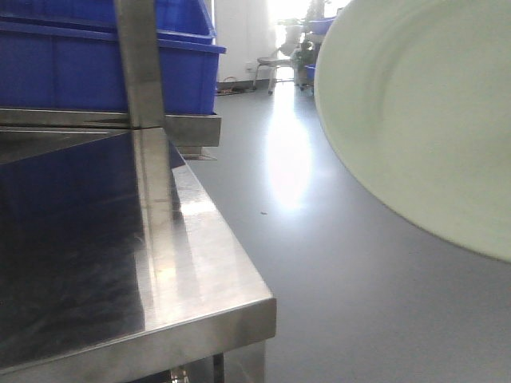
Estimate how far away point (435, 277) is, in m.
1.551
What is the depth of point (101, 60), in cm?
77.1
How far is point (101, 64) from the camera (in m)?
0.773
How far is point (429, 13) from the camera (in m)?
0.266
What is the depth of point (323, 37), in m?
0.244
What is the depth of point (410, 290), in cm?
149.1
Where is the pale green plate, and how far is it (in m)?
(402, 87), 0.241 m
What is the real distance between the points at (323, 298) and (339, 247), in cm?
35.8
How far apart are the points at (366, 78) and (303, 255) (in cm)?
155.0
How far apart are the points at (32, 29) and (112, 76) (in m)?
0.154
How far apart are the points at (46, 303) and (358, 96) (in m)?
0.270
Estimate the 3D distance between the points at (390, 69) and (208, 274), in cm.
20.8
